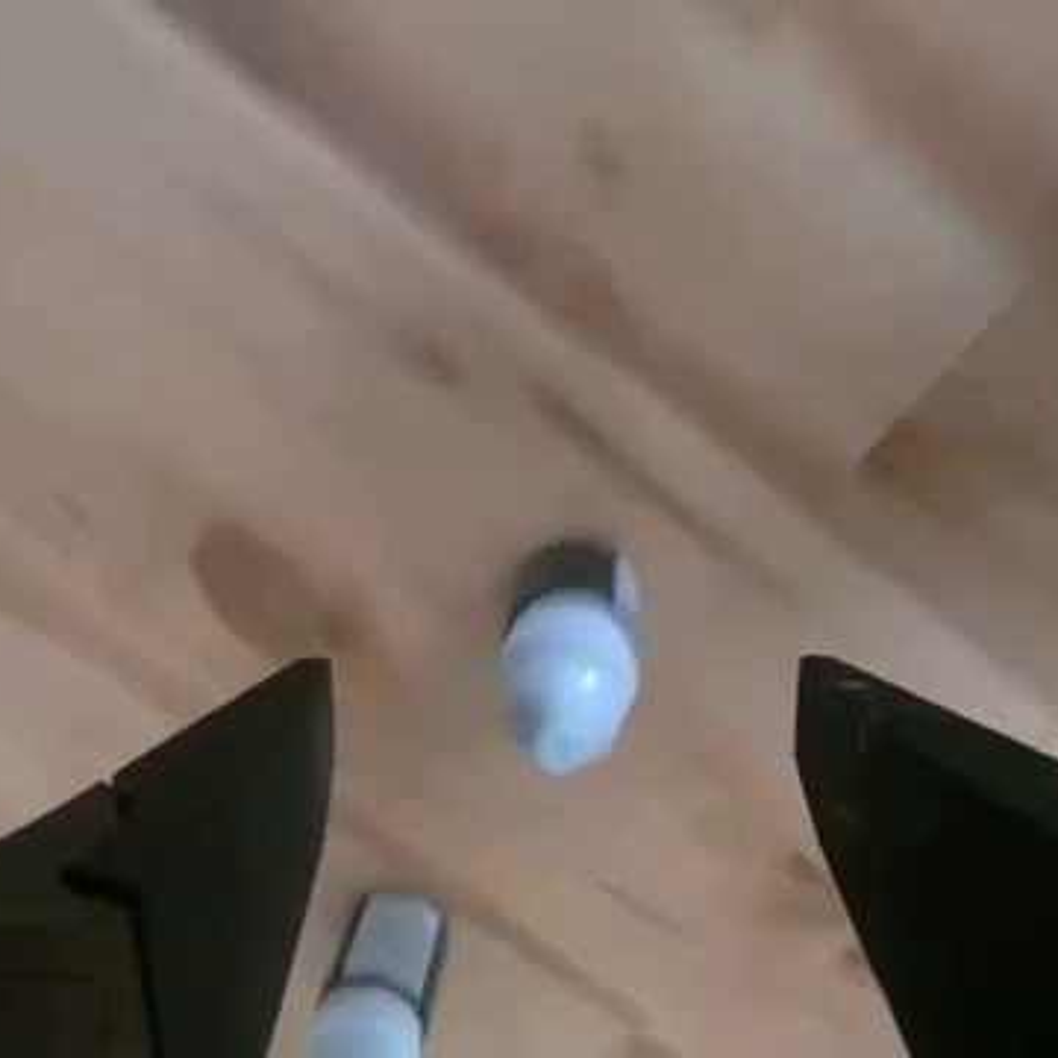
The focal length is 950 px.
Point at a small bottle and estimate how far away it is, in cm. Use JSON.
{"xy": [571, 636], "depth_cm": 11.8}
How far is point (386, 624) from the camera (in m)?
0.157
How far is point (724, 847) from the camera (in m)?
0.160
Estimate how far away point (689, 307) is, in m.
0.136
